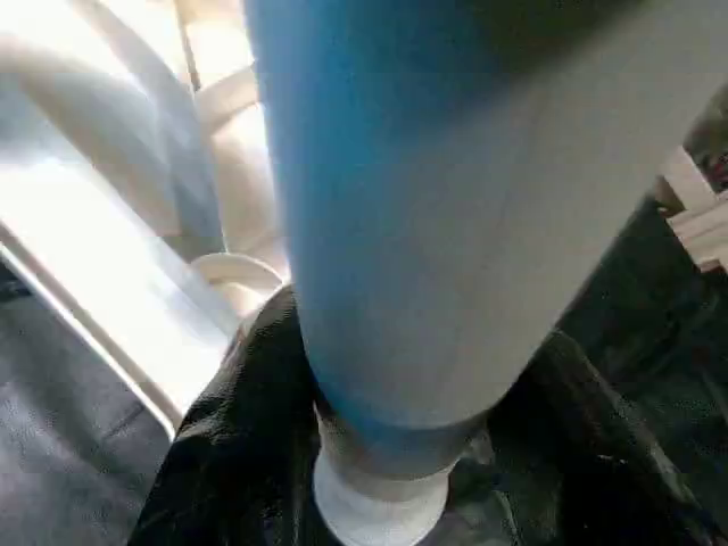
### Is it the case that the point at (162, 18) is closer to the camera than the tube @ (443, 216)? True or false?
false

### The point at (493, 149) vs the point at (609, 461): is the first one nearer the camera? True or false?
true

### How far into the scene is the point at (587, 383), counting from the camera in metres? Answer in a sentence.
The camera depth at the point at (587, 383) is 0.072 metres.

